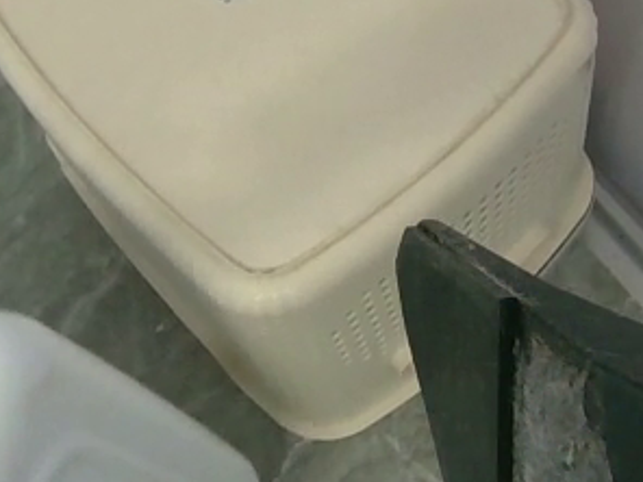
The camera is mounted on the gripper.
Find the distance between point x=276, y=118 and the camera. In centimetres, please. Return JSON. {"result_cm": 41.2}
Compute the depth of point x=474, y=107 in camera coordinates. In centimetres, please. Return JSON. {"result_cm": 40.3}
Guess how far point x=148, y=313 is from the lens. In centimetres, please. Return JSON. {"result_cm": 59.1}
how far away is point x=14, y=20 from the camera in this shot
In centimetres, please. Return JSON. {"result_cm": 46.3}
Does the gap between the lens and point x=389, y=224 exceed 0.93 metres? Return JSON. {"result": false}
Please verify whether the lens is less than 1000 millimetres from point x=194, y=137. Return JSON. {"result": true}
